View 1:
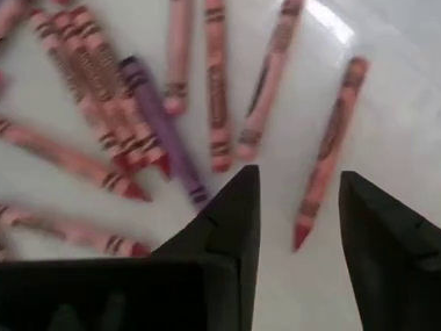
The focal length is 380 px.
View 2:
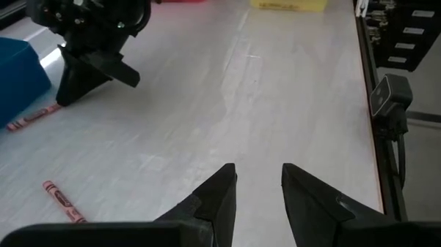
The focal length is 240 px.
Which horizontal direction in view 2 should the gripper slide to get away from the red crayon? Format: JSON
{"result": "right"}

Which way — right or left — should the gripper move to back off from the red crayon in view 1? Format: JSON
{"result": "left"}

